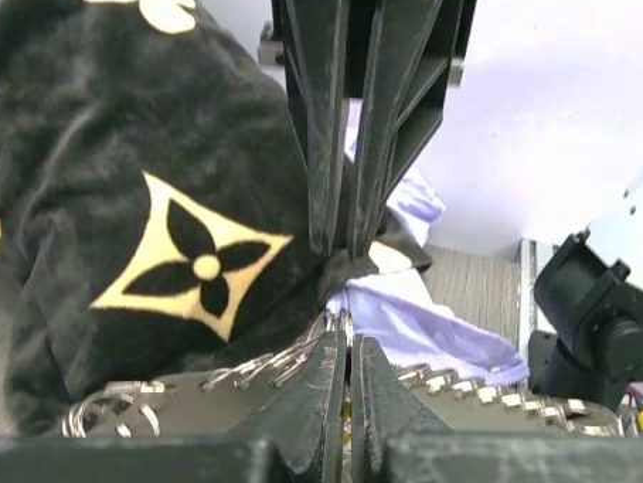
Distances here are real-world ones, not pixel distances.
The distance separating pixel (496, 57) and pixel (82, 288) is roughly 50.2 centimetres.
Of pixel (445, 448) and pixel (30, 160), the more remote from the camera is pixel (30, 160).
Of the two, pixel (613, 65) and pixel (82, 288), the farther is pixel (613, 65).
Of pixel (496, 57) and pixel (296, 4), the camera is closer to pixel (296, 4).
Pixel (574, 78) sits 62.4 centimetres from the camera.
